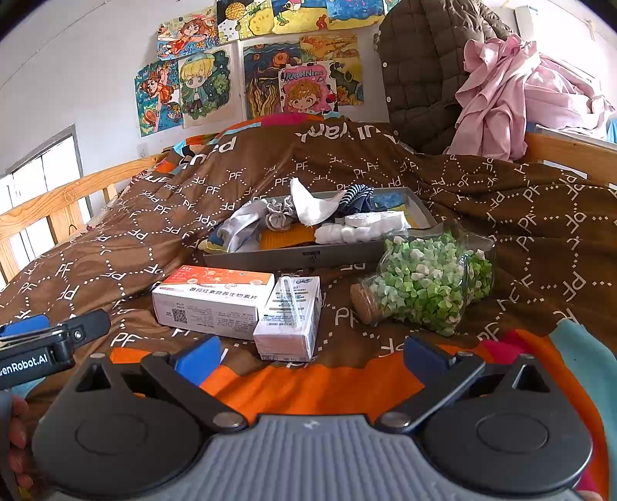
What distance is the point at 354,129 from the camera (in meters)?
0.763

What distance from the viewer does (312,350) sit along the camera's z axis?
10.63 inches

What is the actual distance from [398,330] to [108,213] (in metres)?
0.816

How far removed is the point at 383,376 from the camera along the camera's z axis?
9.11 inches

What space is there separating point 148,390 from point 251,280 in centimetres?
25.6

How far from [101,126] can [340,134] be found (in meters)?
1.335

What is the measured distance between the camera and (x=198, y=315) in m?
0.292

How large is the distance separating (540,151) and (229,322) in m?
0.662

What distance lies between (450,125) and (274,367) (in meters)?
0.820

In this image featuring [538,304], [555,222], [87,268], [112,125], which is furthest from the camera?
[112,125]

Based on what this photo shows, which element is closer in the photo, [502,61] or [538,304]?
[538,304]

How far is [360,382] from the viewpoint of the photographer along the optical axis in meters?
0.231

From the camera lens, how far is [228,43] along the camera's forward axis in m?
0.976

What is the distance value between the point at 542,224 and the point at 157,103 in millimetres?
1529

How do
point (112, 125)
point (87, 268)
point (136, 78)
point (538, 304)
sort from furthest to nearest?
point (112, 125) > point (136, 78) > point (87, 268) > point (538, 304)

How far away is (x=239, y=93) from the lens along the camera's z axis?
1101mm

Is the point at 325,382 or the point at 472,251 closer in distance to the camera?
the point at 325,382

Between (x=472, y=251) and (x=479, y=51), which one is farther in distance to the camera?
(x=479, y=51)

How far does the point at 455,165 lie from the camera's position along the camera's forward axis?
55.4 centimetres

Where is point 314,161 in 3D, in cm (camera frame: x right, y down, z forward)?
(0.5, -27.4, 70.5)

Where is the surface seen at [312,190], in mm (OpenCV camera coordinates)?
(2, -182, 660)

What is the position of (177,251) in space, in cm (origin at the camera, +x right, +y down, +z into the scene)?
(-23.8, -2.8, 46.7)

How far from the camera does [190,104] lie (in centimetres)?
110.7
